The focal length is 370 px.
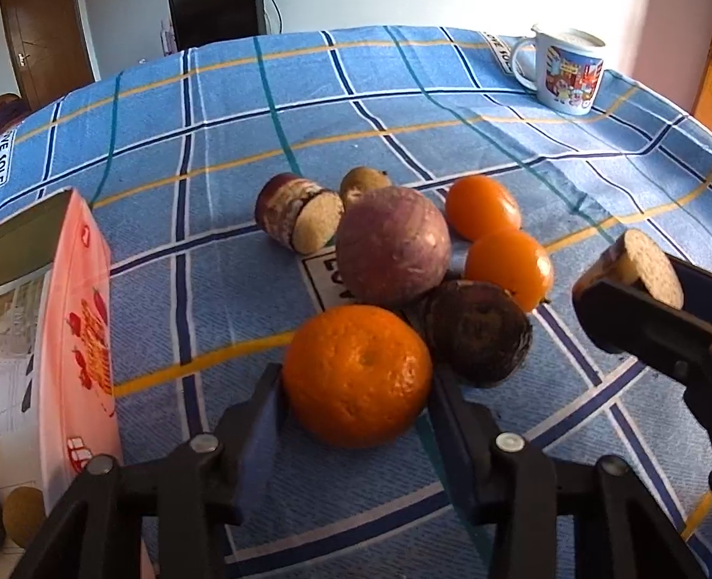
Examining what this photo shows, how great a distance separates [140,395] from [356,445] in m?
0.091

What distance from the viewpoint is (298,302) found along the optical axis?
0.157 metres

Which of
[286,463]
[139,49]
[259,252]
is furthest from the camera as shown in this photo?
[139,49]

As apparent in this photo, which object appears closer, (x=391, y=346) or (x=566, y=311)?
(x=391, y=346)

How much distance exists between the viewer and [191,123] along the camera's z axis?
27.8 cm

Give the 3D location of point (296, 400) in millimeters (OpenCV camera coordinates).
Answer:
(-17, 32, 101)

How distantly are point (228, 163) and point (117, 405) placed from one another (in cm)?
18.3

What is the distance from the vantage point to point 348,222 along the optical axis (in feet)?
0.434

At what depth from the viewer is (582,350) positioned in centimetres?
13.8

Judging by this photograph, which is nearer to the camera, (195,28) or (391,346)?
(391,346)

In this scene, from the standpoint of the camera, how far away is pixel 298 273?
16.8 centimetres

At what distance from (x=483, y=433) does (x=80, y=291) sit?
0.159m

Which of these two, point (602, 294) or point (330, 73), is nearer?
point (602, 294)

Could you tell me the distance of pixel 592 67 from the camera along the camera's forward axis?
11.20 inches

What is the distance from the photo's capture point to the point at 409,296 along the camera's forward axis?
0.419 ft

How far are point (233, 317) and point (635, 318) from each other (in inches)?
5.84

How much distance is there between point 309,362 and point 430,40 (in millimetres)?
417

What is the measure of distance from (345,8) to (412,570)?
1557 millimetres

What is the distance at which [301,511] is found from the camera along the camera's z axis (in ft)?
0.326

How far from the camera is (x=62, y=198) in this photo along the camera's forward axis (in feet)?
0.496

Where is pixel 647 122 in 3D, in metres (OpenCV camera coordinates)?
(0.342, -0.194, 0.292)

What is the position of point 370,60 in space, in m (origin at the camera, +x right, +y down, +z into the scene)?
(0.015, -0.242, 0.332)

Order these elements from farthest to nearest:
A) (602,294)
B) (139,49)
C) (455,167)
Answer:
1. (139,49)
2. (455,167)
3. (602,294)
